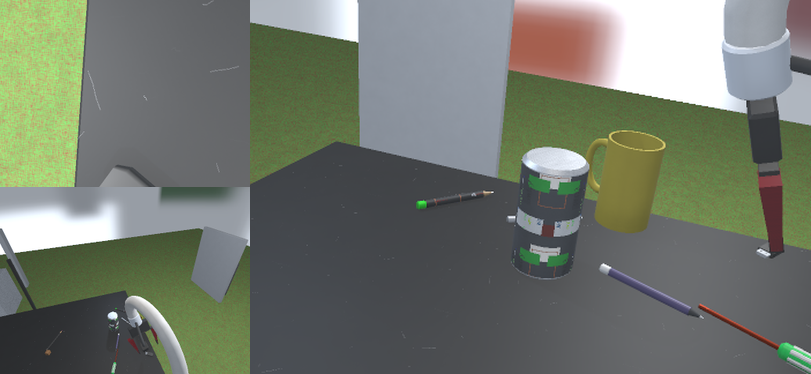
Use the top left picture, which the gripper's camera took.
> How much distance separates the camera from the surface at [177, 184]? Roughly is fine.
186 millimeters.
> How far does the surface at [120, 161] sit from the surface at [177, 184]? Roughly is fine.
28 millimeters.
> How far into the scene is the surface at [128, 130], counting from the camera? Roughly is fine.
194 millimeters.
